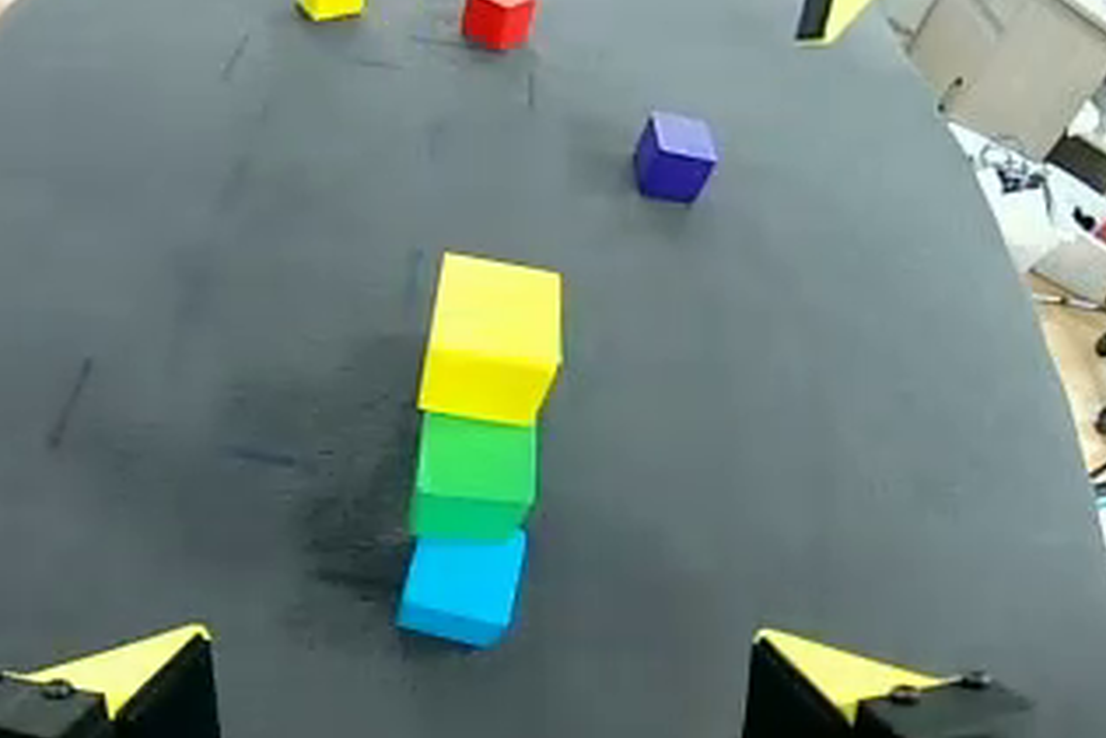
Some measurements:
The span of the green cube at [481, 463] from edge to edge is 3.0 cm.
